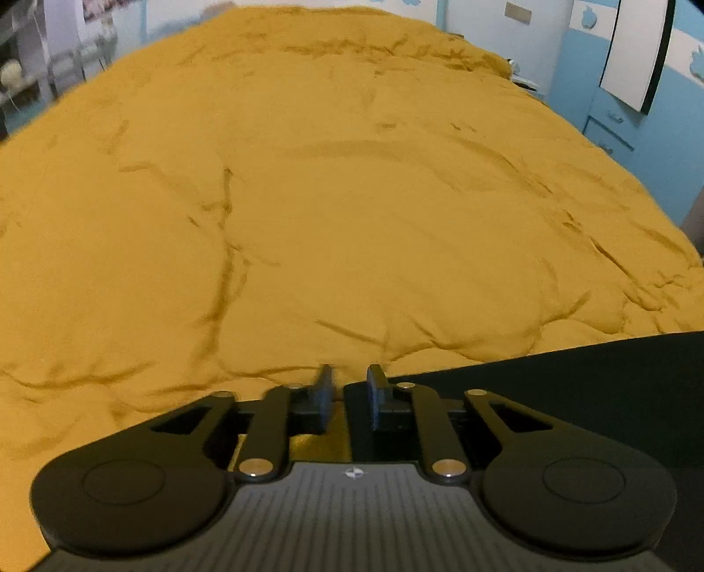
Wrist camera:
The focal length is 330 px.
From the viewpoint of this photo, the black pants @ x=572, y=396 is 13.5 centimeters away.
In the real scene, the wide mustard-yellow bedspread @ x=335, y=211 and the surface at x=344, y=345 are separated by 11.2 centimeters, point to point.
Along the camera's viewing axis, the surface at x=393, y=323 is 18.5 centimeters out.
Relative to the camera, the surface at x=179, y=385 sits at a depth of 15.5 centimeters.
The depth of the wide mustard-yellow bedspread @ x=335, y=211 is 24.3 centimeters.
Ranking the yellow bedspread @ x=352, y=198 and the surface at x=430, y=293 by depth, the farther comes out as the yellow bedspread @ x=352, y=198.
Comparing the surface at x=588, y=75 and the surface at x=452, y=226, the more distant object is the surface at x=588, y=75.
